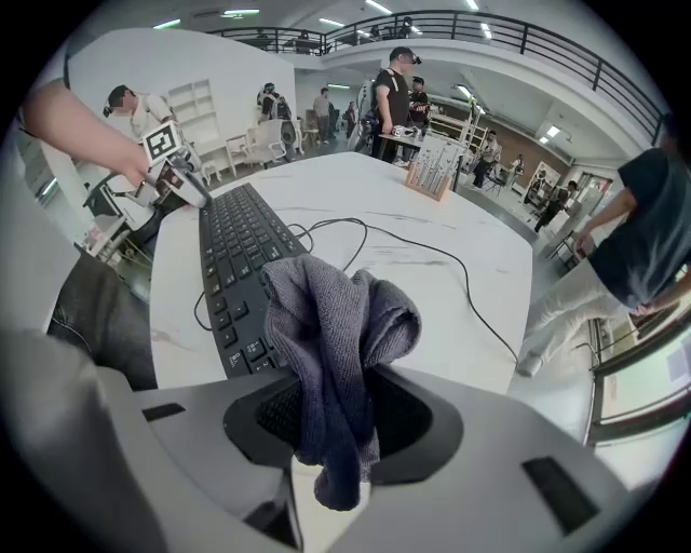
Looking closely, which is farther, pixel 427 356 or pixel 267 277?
pixel 427 356

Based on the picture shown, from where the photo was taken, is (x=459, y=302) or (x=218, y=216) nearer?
(x=459, y=302)

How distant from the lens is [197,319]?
14.0cm

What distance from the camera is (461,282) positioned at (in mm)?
191

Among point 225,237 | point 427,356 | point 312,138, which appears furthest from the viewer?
point 312,138

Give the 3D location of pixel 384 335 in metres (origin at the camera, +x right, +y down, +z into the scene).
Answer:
(0.024, 0.035, 0.097)

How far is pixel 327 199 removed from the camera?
29.7 cm

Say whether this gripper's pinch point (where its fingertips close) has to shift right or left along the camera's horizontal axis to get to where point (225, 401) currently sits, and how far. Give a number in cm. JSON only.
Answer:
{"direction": "left", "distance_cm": 4.3}

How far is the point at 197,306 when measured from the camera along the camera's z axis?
15.1cm

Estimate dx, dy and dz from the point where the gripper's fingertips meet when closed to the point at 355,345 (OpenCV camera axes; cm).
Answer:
(1.3, -1.5, -1.8)

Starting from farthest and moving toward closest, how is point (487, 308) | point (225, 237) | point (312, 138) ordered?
point (312, 138)
point (225, 237)
point (487, 308)

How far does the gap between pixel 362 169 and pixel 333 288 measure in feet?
1.523

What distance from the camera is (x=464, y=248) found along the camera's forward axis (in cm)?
23.2

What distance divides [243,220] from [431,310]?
0.287 metres

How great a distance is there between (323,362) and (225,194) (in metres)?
0.393

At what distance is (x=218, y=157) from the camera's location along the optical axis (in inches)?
75.91

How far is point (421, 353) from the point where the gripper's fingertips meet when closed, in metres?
0.087

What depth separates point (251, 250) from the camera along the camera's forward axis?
7.17 inches

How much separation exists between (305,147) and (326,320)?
13.448 ft

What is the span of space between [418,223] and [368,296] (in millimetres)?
225

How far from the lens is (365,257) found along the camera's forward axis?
0.208 m

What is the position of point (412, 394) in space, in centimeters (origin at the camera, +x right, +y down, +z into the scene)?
(3.1, 5.3, 6.2)

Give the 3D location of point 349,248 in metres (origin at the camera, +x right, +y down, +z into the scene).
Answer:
(0.005, -0.041, 0.216)

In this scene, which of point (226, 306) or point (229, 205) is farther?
point (229, 205)

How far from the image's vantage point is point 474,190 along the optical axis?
2.703 m

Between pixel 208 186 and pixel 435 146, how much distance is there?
332.0cm

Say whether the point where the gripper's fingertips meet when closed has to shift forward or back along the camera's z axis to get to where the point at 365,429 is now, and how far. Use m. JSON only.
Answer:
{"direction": "back", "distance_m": 0.024}
